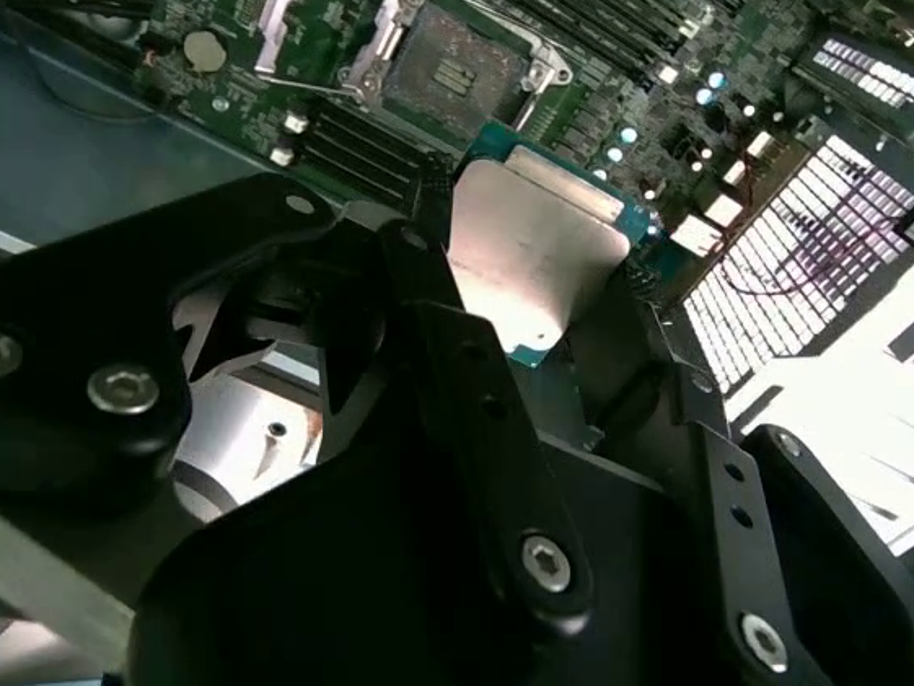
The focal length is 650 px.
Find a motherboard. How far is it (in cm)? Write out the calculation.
Location: (346, 41)
Edges: (140, 70), (789, 70)
Span in pixels = 789 − 140 = 649 px
Physical span ≈ 32.8 cm
Depth = focal length × physical span / span in pixels = 650 × 32.8 / 649 = 32.9 cm
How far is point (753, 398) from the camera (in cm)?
26.1
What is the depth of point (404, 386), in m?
0.09
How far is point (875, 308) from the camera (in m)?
0.22
